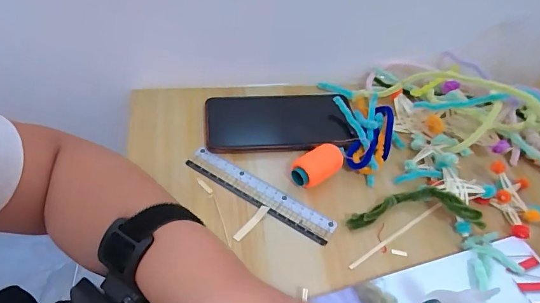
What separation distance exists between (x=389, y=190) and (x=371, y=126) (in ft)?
0.23

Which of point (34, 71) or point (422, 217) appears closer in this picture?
point (422, 217)

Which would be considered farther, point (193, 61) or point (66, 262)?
point (66, 262)

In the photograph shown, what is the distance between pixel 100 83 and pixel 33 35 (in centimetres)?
9.3

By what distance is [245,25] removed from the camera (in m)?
0.37

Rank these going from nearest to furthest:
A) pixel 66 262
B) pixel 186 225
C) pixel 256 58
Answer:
pixel 186 225, pixel 256 58, pixel 66 262

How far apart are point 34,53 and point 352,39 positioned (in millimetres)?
394

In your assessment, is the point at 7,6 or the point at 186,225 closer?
the point at 186,225

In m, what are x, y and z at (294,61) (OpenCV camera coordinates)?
(0.028, -0.107, 0.453)

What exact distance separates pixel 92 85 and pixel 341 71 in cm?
33.6

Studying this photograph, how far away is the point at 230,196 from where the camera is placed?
13.68 inches

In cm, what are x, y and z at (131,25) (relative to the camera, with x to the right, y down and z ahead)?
(-14.8, -13.4, 38.3)

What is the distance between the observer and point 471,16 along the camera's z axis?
452 millimetres

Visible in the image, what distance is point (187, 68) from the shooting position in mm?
455

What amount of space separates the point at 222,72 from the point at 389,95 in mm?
201

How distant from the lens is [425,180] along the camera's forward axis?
382 mm

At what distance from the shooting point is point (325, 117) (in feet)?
1.45

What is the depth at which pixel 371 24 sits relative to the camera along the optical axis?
1.385 ft

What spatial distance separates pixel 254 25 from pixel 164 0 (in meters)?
0.09

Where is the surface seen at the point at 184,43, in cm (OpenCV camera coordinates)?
(-9.8, -12.0, 40.8)

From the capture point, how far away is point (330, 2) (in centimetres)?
36.2

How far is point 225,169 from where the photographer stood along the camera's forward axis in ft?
1.20

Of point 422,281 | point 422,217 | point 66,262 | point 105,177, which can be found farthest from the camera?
point 66,262
